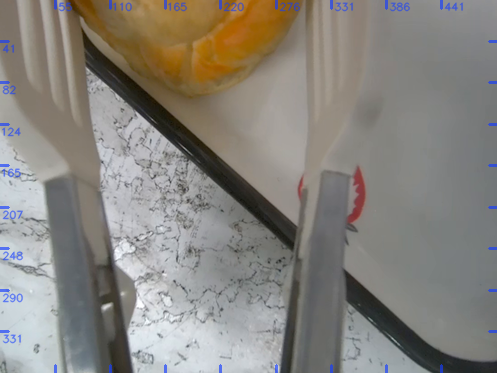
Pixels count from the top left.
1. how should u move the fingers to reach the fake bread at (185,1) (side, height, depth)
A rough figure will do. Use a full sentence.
The arm brings its fingertips to the fake bread at (185,1) by translating the gripper 0 inches to the left, 4 inches up and 2 inches forward.
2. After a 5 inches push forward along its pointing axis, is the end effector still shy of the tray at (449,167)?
No
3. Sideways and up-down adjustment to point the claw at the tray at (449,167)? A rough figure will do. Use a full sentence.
Lining the jaws up with the tray at (449,167) requires a translation of 4 inches to the right and 1 inch up.
